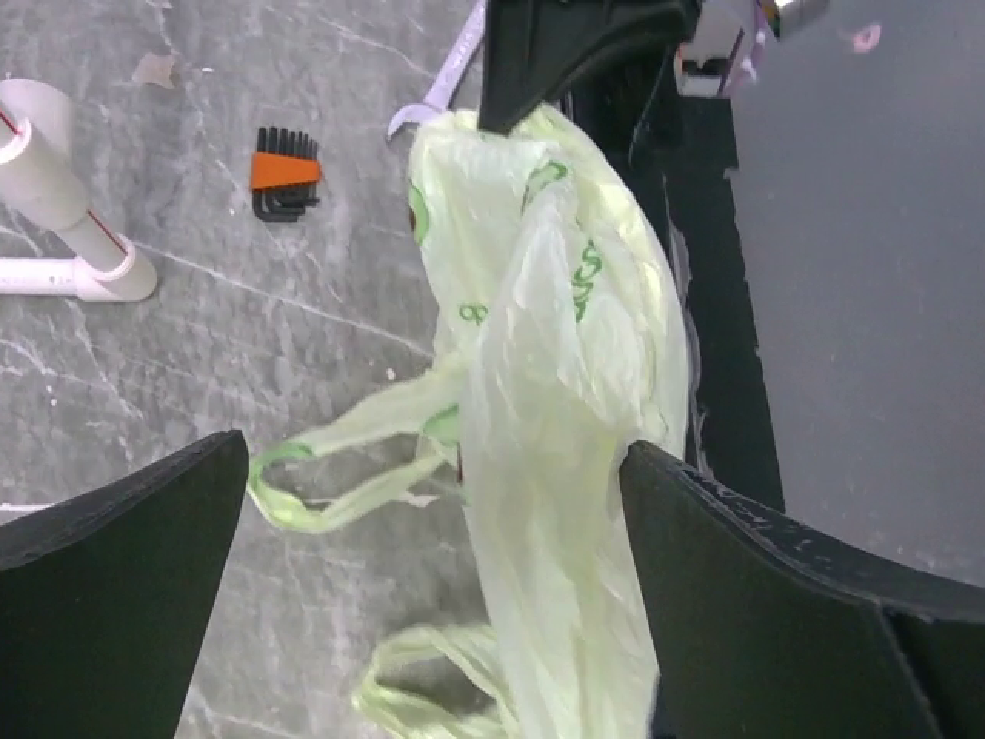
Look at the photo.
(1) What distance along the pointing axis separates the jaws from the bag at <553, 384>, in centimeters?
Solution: 6.0 cm
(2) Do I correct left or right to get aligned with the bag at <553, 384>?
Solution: Right
